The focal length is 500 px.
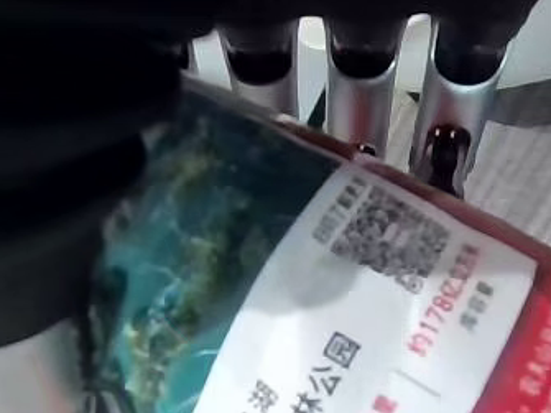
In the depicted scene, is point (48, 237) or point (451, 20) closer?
point (48, 237)

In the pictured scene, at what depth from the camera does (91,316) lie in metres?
0.07

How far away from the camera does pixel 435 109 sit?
124mm

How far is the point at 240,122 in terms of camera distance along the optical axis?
83 millimetres

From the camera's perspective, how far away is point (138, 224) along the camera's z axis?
76 millimetres

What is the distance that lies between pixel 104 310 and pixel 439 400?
49mm

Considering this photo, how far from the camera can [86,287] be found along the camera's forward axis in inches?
2.69

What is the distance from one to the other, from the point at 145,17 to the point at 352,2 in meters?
0.03

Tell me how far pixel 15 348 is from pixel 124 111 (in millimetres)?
34

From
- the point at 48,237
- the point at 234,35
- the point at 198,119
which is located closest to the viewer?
the point at 48,237

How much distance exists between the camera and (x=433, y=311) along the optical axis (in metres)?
0.06

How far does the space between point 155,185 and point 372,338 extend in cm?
3.9

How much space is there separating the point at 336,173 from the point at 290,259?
0.053 feet

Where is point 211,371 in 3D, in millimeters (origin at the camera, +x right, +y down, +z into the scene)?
(-9, 22, 66)

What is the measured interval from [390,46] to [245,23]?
0.07 metres

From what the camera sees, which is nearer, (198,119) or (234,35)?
(198,119)

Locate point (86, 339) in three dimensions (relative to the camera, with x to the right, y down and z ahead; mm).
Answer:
(-27, 19, 72)

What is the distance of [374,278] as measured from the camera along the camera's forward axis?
0.07 metres

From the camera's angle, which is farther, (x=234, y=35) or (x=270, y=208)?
(x=234, y=35)

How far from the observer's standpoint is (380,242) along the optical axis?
6.9 cm

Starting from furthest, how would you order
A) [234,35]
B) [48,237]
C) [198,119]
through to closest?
[234,35]
[198,119]
[48,237]

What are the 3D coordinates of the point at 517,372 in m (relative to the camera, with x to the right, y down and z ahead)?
(0.030, 0.021, 0.058)

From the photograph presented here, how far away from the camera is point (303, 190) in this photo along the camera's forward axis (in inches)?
2.93
